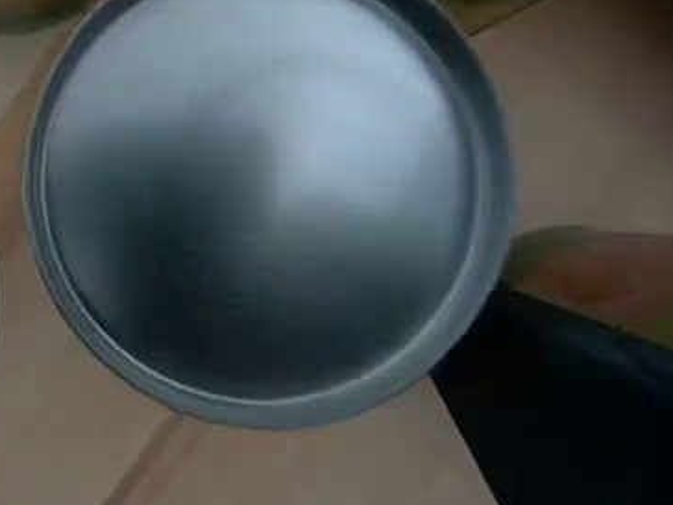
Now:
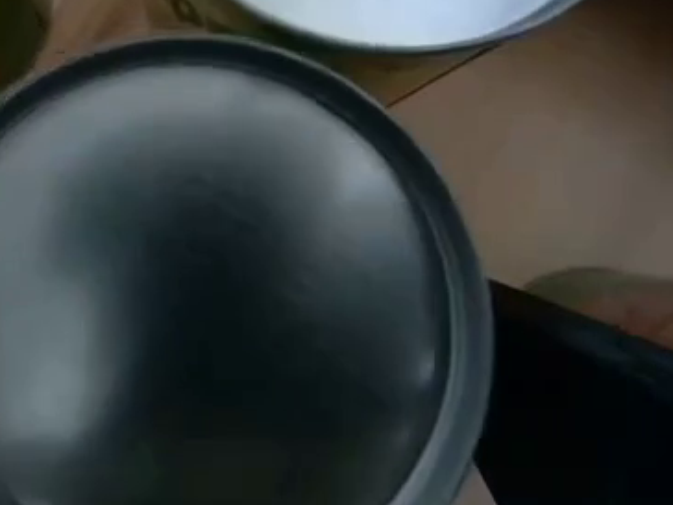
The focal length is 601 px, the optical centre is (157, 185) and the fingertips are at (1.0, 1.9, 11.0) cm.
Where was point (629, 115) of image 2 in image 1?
[628, 100]
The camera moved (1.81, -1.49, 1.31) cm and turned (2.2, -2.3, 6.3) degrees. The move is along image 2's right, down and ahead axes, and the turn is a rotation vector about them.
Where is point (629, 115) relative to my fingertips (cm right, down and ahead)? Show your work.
Same point in image 1: (628, 100)
Lens distortion: small
Corrected for the turn = (628, 100) rotated by (-2.2, 2.3, -6.3) degrees = (654, 67)
Parallax in y = 67 − 115 = -48 px
Pixels from centre = 67 − 185 = -118 px
Depth = (focal length × move down − pixels from centre × move ahead) / parallax = (601 × (-1.49) − (-118) × 1.31) / (-48) = (-895.49 − (-154.58)) / (-48) = -740.91 / (-48) = 15.4 cm
Right of the camera ≈ 12.3 cm
Down from the camera ≈ -1.8 cm
Offset = (right, down, depth) − fingertips = (12.3, -1.8, 15.4) − (1.0, 1.9, 11.0) = (11.3, -3.7, 4.4) cm
Would the fingertips close on that exact spot? no
